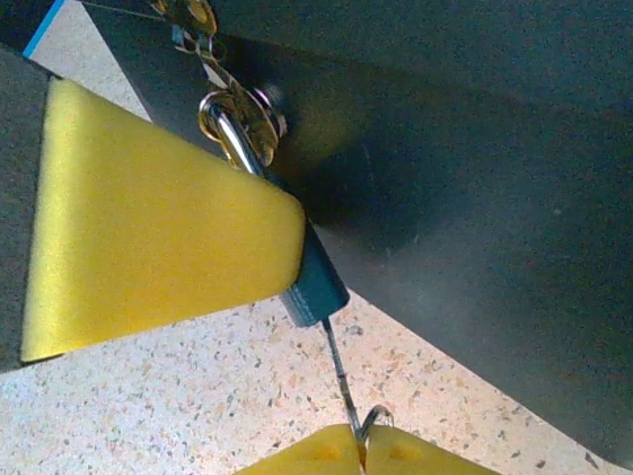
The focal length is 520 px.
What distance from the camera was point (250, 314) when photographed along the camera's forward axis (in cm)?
21.0

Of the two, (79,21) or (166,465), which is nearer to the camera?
(166,465)

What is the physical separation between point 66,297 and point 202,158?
2.5cm

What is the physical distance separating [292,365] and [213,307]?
0.383 ft

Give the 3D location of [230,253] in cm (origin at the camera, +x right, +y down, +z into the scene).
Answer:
(-1.2, 0.2, 7.6)

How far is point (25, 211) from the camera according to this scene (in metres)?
0.062

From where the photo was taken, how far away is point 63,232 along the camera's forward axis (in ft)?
0.206

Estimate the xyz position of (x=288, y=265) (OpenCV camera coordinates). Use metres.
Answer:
(-0.004, 0.005, 0.083)

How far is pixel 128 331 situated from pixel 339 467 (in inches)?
1.40

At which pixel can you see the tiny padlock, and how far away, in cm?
(313,286), 8.7 cm

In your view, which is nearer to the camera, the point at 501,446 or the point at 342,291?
the point at 342,291

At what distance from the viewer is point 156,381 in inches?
8.99

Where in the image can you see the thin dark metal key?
[343,383]

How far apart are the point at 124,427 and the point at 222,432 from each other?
6.2cm

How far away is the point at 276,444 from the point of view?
6.93 inches

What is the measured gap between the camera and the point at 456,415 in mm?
142

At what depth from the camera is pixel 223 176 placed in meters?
0.074

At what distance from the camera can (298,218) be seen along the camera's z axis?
0.084m

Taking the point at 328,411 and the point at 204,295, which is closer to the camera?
the point at 204,295
